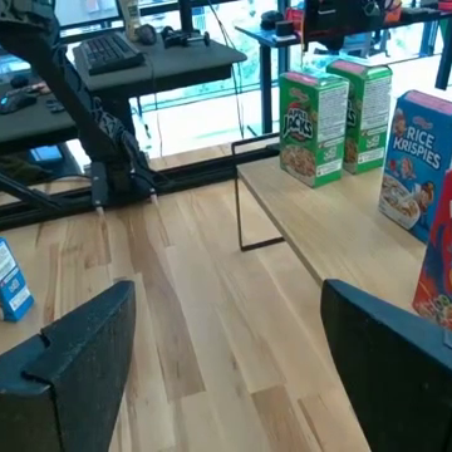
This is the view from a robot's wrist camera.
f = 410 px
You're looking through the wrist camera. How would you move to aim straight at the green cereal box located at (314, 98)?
4.5 inches right / 1.2 inches up.
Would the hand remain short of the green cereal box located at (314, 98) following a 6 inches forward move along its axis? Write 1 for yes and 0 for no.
1
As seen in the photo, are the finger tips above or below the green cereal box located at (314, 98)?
Below.
